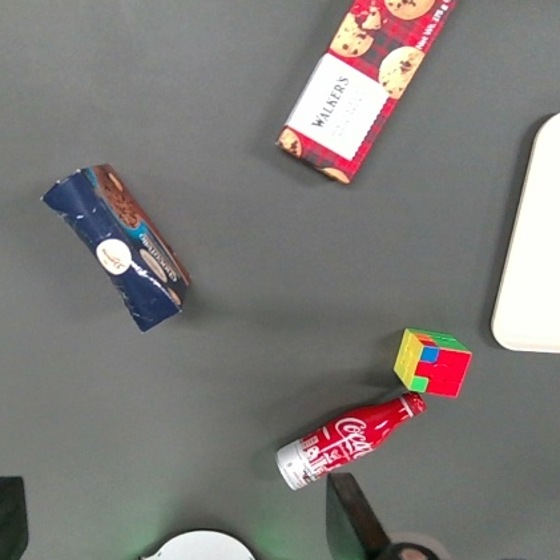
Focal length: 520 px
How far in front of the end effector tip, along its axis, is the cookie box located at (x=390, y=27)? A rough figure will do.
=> 0.32 m
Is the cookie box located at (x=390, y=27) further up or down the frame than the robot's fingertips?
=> Up
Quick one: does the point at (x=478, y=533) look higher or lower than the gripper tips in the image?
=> Lower
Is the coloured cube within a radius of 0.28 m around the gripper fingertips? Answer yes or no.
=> No
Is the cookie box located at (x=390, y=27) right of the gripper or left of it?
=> Right
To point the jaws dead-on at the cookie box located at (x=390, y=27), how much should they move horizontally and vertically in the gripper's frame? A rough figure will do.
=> Right by 0.17 m and up by 0.24 m
